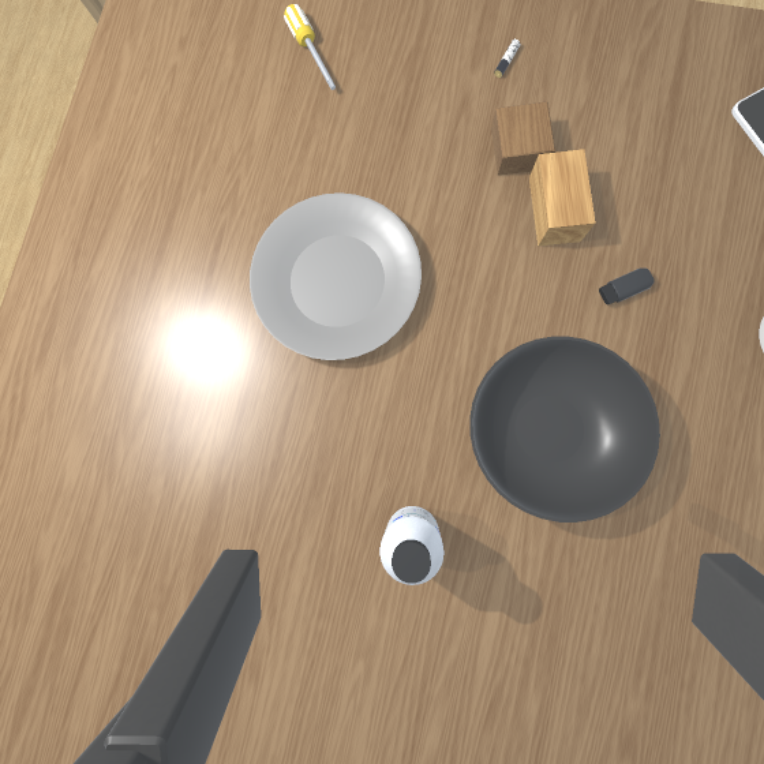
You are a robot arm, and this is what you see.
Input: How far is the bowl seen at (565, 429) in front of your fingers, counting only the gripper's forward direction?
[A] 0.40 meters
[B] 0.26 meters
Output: A
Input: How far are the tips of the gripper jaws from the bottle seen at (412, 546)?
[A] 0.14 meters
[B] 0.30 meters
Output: B
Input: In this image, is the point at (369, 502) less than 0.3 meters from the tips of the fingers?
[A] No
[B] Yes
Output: A
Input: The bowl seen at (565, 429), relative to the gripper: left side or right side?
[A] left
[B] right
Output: B
